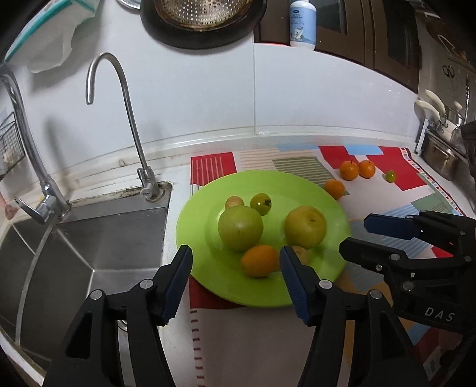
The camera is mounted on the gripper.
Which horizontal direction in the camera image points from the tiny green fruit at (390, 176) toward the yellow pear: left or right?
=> left
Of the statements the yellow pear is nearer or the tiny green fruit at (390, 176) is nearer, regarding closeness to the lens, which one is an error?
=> the tiny green fruit is nearer
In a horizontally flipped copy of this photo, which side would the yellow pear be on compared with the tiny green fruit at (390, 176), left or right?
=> right
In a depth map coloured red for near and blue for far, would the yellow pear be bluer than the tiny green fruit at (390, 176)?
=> no
